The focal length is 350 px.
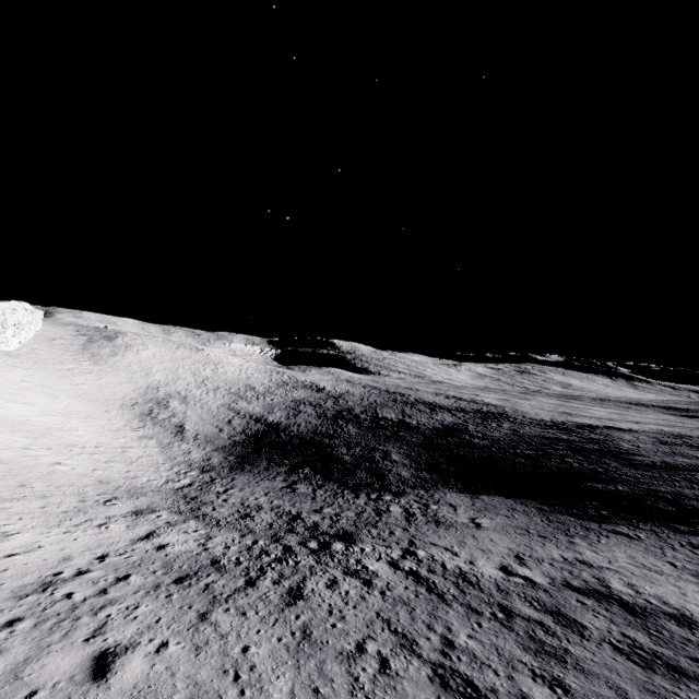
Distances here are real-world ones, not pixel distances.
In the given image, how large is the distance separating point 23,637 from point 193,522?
14.2 meters

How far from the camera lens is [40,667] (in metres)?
8.12

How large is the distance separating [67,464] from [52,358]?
38.3 meters

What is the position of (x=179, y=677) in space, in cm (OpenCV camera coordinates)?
(-398, 770, 820)

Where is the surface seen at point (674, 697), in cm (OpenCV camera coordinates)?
(774, 828, 832)

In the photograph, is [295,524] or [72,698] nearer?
[72,698]

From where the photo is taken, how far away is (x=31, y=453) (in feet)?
103

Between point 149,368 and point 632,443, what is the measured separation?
83.2 metres

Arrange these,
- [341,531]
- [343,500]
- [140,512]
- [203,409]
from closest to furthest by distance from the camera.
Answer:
[341,531] → [140,512] → [343,500] → [203,409]

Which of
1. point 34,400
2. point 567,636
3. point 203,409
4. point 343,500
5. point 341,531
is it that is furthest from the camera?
point 203,409

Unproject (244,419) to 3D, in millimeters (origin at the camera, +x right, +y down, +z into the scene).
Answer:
(-18857, 12604, 62531)

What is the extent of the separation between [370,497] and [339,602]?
19289mm

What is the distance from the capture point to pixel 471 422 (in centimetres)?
6438

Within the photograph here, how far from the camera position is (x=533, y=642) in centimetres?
1045

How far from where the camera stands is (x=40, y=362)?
56.9 metres

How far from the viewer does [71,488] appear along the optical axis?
2741cm

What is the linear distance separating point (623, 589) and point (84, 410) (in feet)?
199

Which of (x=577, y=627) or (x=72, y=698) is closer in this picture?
(x=72, y=698)

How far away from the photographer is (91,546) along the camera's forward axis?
54.6 feet

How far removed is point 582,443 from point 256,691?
50.5 m

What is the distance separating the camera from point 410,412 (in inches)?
2891

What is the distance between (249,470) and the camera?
4169 centimetres

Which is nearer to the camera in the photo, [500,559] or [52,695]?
[52,695]
